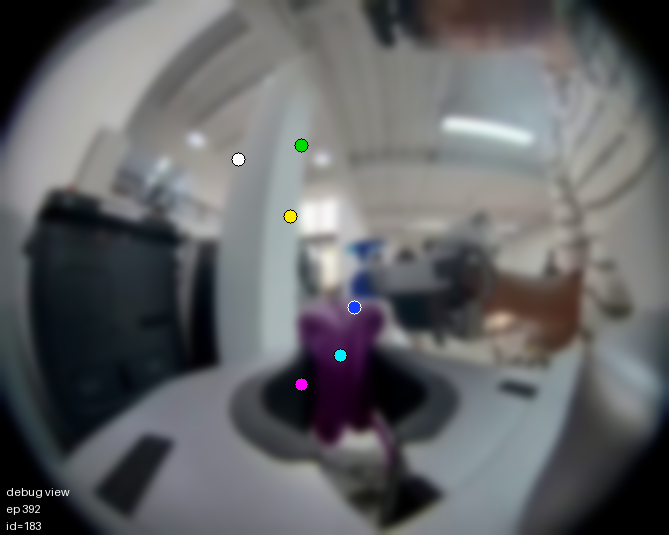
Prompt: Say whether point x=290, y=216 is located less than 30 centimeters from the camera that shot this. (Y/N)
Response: N

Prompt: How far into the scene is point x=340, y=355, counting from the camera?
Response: 8.7 centimeters

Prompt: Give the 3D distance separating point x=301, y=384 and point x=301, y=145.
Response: 81.9 centimeters

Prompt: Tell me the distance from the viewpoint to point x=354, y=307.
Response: 9.9 centimeters

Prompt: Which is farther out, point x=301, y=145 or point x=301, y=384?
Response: Point x=301, y=145

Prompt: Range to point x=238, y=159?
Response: 51.4 centimeters

